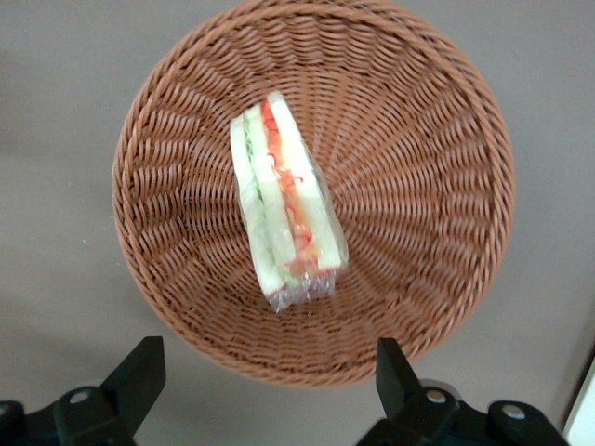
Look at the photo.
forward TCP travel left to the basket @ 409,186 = 6 inches
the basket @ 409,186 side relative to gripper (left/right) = right
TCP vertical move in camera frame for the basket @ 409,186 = up
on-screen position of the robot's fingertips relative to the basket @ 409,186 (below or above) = below
